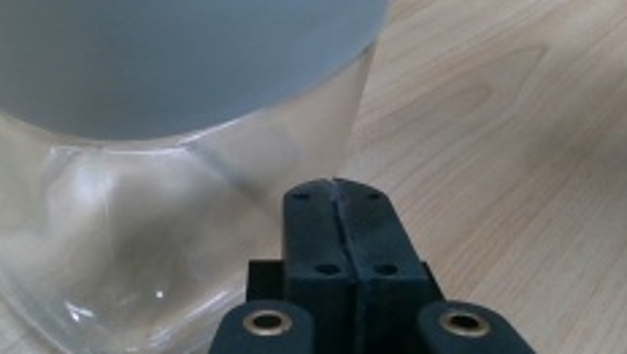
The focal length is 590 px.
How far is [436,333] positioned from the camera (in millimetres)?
71

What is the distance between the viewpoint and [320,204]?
116 mm

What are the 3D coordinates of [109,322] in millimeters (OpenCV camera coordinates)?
(-66, 47, 185)

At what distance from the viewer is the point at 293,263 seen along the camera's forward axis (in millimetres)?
86

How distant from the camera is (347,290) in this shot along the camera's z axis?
0.273 ft

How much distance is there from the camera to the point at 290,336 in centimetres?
7.0

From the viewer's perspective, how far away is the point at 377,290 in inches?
3.24

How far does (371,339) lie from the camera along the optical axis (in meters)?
0.083

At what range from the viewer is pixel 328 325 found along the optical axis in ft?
0.273

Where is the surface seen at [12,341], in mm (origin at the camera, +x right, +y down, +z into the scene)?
(-85, 46, 157)

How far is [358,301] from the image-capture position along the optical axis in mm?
82

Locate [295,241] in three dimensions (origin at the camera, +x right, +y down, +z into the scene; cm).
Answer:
(-0.3, 1.0, 9.3)
